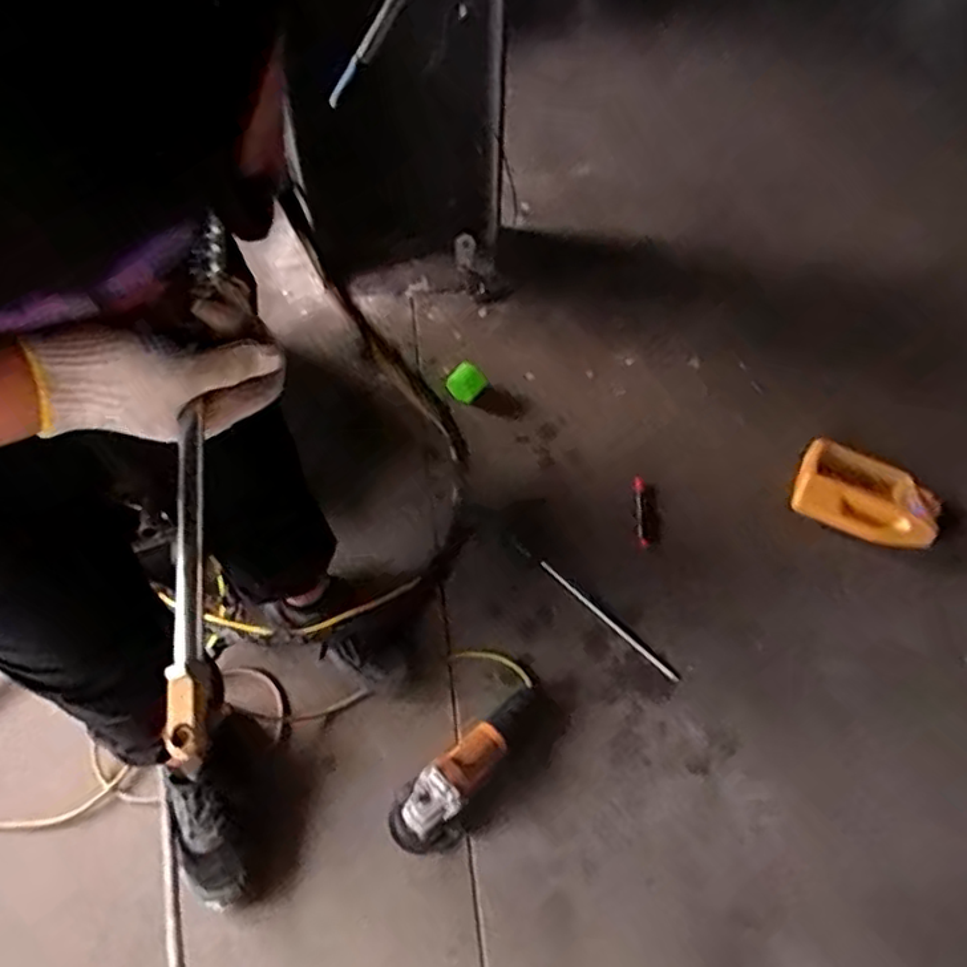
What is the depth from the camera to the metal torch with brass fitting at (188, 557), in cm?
48.2
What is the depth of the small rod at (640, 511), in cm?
146.0
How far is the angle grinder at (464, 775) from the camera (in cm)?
114.8
